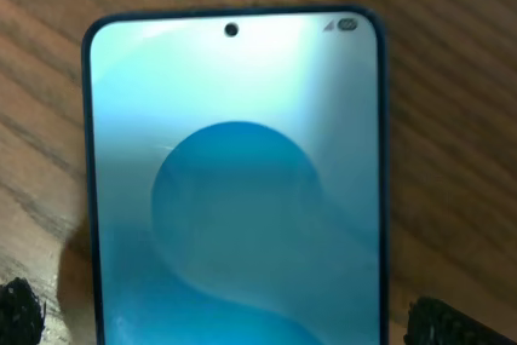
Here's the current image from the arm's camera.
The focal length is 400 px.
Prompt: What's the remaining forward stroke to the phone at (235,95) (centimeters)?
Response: Around 2.4 centimeters.

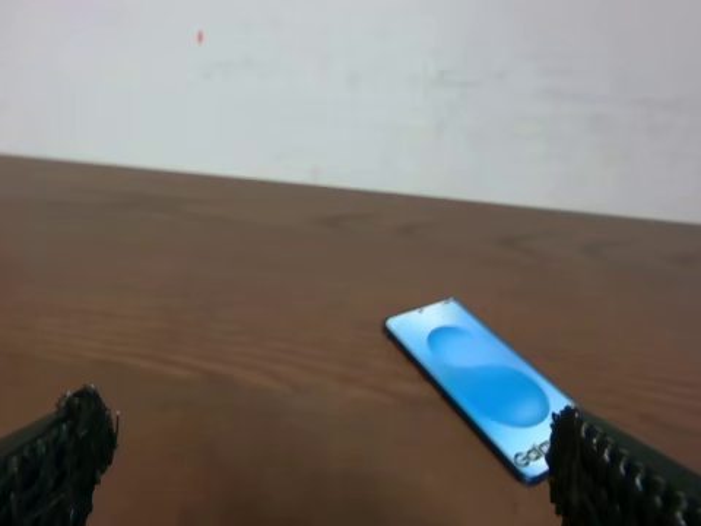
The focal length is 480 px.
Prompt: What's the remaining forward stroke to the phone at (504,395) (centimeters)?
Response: Around 17.5 centimeters.

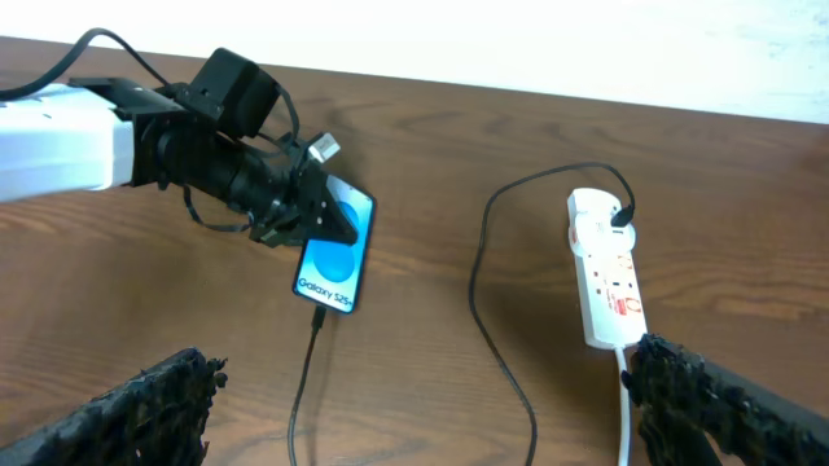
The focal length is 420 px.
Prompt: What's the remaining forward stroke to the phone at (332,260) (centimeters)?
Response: Around 34.1 centimeters.

